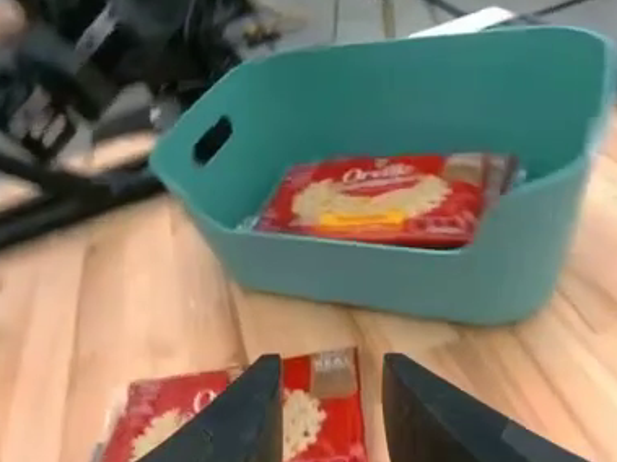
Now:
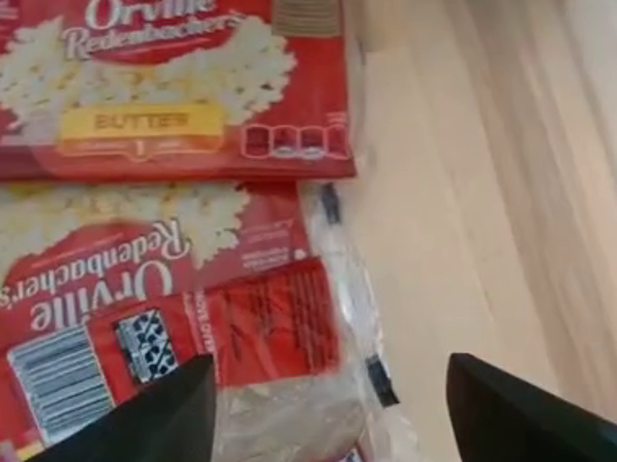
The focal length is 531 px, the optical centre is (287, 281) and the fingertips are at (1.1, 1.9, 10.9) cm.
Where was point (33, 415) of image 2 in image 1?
out of view
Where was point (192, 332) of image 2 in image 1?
out of view
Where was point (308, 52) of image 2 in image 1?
[335, 407]
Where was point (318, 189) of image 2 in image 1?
out of view
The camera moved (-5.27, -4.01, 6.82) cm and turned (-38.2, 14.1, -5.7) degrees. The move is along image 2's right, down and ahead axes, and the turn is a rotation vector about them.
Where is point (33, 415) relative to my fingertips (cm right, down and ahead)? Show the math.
Match in image 1: out of view, so can't triangulate
Depth ≈ 17.8 cm
Right of the camera = (x − centre x) × depth / focal length = (33 − 287) × 17.8 / 531 = -8.5 cm
Down from the camera = (y − centre y) × depth / focal length = (415 − 281) × 17.8 / 531 = 4.5 cm
Offset = (right, down, depth) − fingertips = (-8.5, 4.5, 17.8) − (1.1, 1.9, 10.9) = (-9.6, 2.6, 6.9) cm
Between the fingers? no
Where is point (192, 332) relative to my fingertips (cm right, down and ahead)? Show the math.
Match in image 1: out of view, so can't triangulate
Depth ≈ 18.3 cm
Right of the camera = (x − centre x) × depth / focal length = (192 − 287) × 18.3 / 531 = -3.3 cm
Down from the camera = (y − centre y) × depth / focal length = (332 − 281) × 18.3 / 531 = 1.8 cm
Offset = (right, down, depth) − fingertips = (-3.3, 1.8, 18.3) − (1.1, 1.9, 10.9) = (-4.4, -0.1, 7.4) cm
Between the fingers? no
